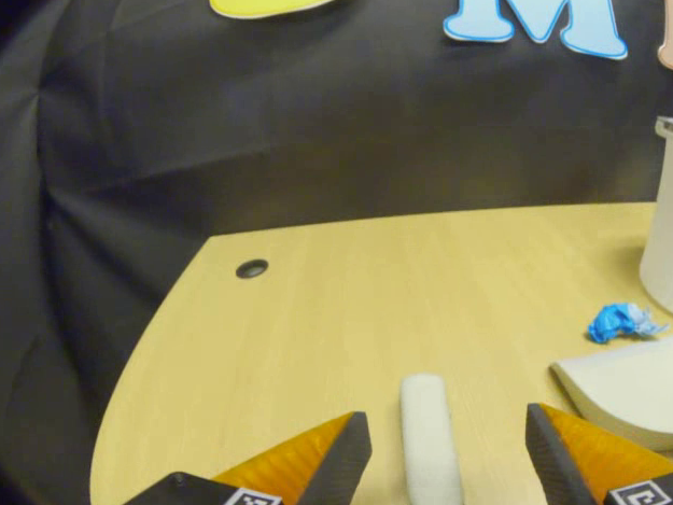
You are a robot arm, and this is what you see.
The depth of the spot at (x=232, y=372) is 35.3 centimetres.
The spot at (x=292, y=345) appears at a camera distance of 38.3 centimetres.
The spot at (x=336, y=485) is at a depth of 9.6 centimetres.
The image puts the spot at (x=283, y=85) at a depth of 48.0 centimetres.
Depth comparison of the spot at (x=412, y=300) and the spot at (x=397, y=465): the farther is the spot at (x=412, y=300).
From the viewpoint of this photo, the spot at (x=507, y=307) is 38.6 centimetres away.
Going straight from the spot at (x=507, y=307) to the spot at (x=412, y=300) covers 12.4 centimetres.
